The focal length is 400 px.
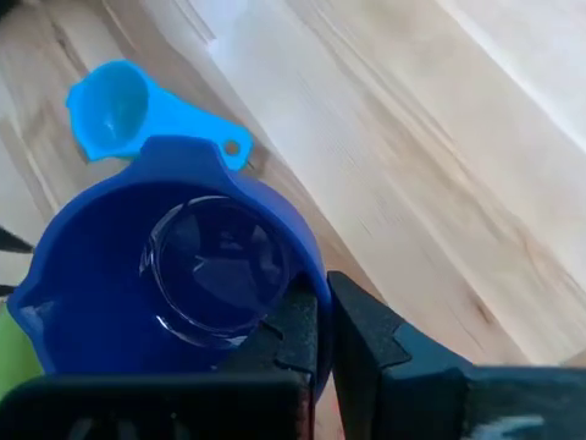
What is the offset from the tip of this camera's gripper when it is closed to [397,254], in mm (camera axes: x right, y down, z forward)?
(54, 2, 129)

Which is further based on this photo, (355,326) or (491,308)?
(491,308)

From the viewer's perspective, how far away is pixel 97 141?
0.280m

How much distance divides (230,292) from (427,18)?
21.8cm

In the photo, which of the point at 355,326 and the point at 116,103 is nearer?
the point at 355,326

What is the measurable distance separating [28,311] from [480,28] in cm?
26.8

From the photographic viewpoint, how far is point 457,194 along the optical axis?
233mm

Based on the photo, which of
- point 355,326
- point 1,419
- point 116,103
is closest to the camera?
point 1,419

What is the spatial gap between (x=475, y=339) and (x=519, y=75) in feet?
0.504

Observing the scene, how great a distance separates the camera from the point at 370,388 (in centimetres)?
6.5

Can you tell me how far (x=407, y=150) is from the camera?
0.244 m

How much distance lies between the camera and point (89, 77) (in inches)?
10.88

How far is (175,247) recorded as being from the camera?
0.442ft

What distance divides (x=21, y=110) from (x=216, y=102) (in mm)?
192

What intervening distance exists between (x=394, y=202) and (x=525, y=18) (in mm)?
131

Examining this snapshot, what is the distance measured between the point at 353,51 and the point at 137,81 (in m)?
0.148

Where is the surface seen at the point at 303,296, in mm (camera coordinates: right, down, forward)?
(2, 17, 87)

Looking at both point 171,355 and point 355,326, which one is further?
point 171,355

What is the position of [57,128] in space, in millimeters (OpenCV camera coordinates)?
(-198, -76, 325)

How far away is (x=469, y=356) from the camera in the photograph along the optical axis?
22.2 cm

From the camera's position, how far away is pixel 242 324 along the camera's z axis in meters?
0.133

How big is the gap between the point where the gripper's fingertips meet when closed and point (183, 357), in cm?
5.5

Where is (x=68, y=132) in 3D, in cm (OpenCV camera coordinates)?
(-18.6, -7.2, 32.1)

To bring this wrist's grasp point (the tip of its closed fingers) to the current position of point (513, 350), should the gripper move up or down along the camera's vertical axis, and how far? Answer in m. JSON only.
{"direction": "down", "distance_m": 0.052}

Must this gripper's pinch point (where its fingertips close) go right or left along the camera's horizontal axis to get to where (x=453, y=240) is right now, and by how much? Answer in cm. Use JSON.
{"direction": "right", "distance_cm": 8.5}

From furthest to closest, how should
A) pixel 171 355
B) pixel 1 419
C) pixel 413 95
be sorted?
pixel 413 95 → pixel 171 355 → pixel 1 419

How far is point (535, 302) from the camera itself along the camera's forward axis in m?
0.216
